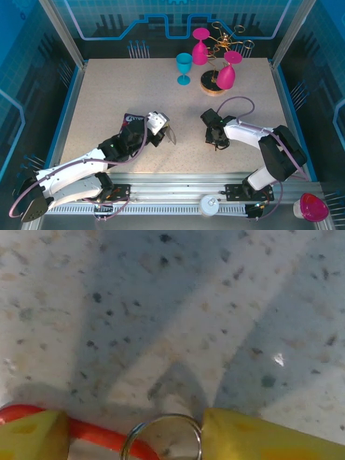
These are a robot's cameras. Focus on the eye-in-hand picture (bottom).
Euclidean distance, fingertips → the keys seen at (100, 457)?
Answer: 0.5in
